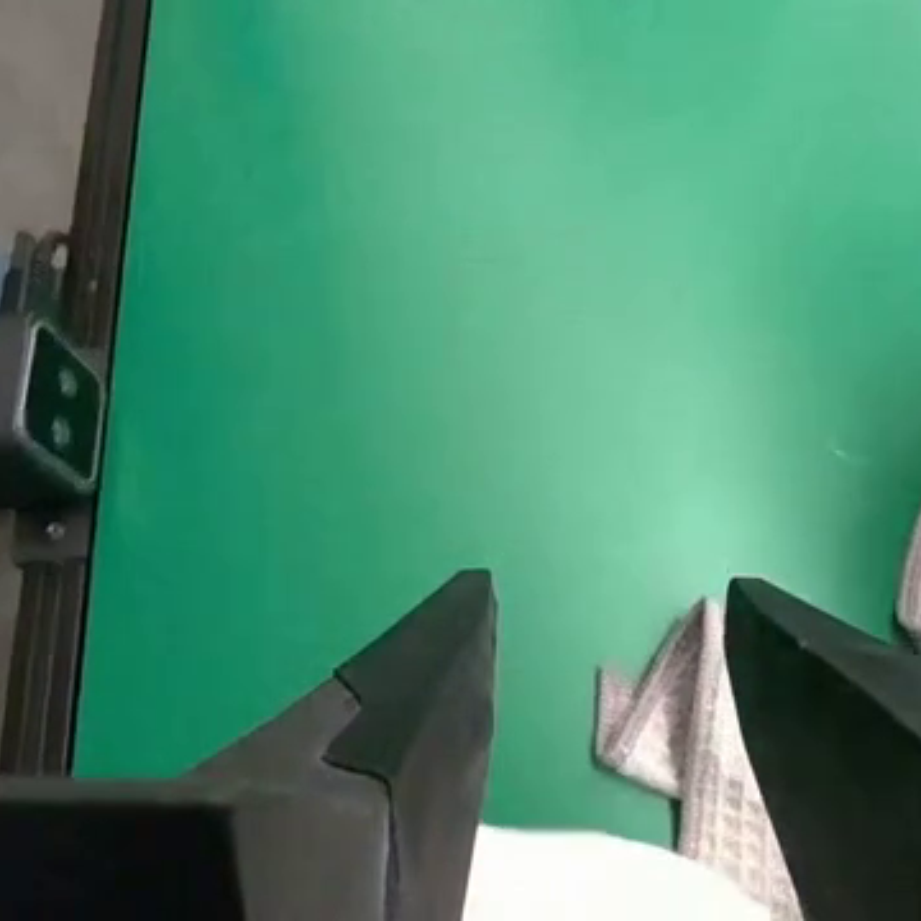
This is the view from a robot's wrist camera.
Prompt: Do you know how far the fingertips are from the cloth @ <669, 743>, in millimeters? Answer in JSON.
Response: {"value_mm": 164}

